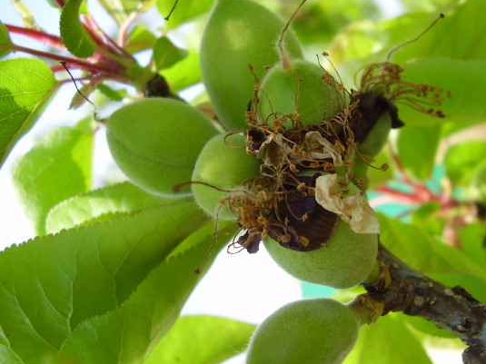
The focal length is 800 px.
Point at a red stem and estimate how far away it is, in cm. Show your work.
Location: (61, 59)
Opposite edges: (0, 47), (108, 71)
Apparent span = √((108 − 0)² + (71 − 47)²) = 111 px
Actual span ≈ 1.8 cm
Depth = focal length × actual span / apparent span = 800 × 1.8 / 111 = 13.0 cm
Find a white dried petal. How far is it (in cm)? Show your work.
Location: (346, 205)
Opposite edges: (315, 182), (379, 231)
Apparent span = √((379 − 315)² + (231 − 182)²) = 81 px
Actual span ≈ 1.0 cm
Depth = focal length × actual span / apparent span = 800 × 1.0 / 81 = 9.9 cm
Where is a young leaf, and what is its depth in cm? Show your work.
Location: (102, 205)
Opposite edges: (46, 218), (173, 198)
Apparent span = √((173 − 46)² + (218 − 198)²) = 129 px
Actual span ≈ 2.2 cm
Depth = focal length × actual span / apparent span = 800 × 2.2 / 129 = 13.6 cm
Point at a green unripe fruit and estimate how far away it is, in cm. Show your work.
Location: (236, 52)
Opposite edges: (225, 128), (252, 1)
Apparent span = √((252 − 225)² + (128 − 1)²) = 130 px
Actual span ≈ 1.9 cm
Depth = focal length × actual span / apparent span = 800 × 1.9 / 130 = 11.7 cm
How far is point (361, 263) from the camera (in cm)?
10.6
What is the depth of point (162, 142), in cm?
11.5
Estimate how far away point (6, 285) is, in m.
0.115
